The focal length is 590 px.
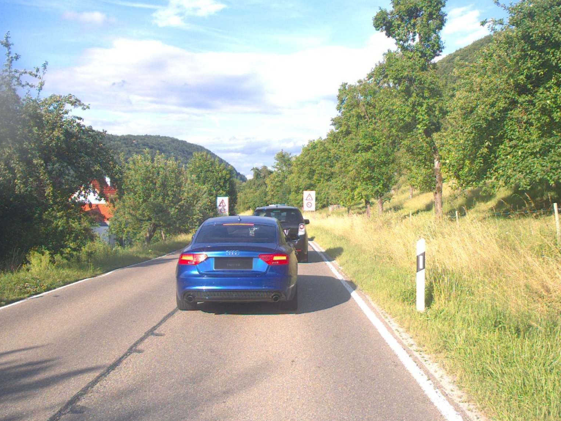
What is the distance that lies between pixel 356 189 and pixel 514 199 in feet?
56.2

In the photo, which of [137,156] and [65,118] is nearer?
[65,118]

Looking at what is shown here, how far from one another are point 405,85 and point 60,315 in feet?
62.2

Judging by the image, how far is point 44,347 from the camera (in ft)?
22.3

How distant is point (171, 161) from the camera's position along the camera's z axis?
42717 millimetres

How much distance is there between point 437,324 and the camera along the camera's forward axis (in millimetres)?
7298

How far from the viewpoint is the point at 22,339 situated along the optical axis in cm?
711

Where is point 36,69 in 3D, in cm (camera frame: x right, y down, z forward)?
(-783, -431, 1916)

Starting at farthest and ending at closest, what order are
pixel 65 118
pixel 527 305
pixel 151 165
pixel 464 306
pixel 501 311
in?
1. pixel 151 165
2. pixel 65 118
3. pixel 464 306
4. pixel 527 305
5. pixel 501 311

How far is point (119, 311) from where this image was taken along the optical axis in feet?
29.8

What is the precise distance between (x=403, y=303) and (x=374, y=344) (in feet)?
8.42

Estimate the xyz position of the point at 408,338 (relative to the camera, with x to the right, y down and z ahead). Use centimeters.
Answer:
(156, 150, 720)

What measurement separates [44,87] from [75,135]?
2.49m

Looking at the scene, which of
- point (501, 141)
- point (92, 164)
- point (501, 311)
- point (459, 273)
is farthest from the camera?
point (92, 164)

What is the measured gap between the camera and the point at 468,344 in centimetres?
612

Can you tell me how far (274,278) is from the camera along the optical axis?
804 cm

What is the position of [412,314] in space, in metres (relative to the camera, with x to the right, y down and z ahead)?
(1.82, 1.38, 8.13)

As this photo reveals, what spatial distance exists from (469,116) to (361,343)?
12.3 meters

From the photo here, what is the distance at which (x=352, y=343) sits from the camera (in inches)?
267

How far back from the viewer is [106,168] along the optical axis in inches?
892

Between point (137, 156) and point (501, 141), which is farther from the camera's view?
point (137, 156)

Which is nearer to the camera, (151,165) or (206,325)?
(206,325)

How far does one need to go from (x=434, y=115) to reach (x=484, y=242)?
12.3 metres
